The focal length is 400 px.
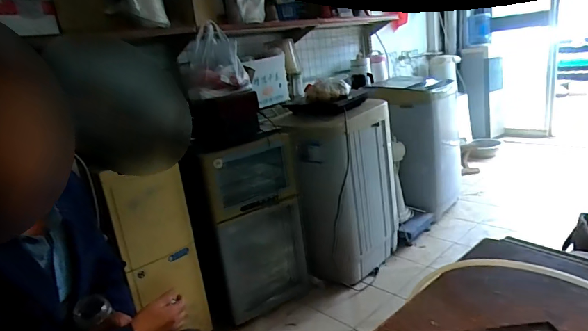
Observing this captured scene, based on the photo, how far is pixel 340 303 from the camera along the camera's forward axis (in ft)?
5.46

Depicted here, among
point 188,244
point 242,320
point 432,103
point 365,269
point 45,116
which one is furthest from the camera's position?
point 432,103

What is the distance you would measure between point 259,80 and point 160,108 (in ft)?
1.67

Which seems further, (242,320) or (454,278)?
(242,320)

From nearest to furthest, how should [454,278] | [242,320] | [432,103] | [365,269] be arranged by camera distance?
[454,278]
[242,320]
[365,269]
[432,103]

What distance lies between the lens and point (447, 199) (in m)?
2.43

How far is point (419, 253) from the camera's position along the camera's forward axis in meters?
2.02

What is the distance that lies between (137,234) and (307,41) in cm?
187.9

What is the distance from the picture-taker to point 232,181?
65.76 inches

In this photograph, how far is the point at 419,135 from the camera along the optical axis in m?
2.26

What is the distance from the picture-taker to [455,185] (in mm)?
2538

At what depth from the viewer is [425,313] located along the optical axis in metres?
0.48

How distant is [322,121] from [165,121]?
758 millimetres

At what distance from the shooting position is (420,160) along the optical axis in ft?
7.43

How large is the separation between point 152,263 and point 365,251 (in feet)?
3.11

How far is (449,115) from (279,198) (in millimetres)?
1335

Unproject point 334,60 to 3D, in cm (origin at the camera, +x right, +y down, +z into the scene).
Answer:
(28.9, -74.3, 285.0)

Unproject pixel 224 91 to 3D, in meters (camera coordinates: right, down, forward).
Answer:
(-0.256, -0.274, 1.488)

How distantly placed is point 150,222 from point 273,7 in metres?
1.39

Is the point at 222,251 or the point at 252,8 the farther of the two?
the point at 252,8

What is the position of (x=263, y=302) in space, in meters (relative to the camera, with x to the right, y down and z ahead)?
(-0.132, 0.582, 1.710)

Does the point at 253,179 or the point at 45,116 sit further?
the point at 253,179

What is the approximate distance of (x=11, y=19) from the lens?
1.27m
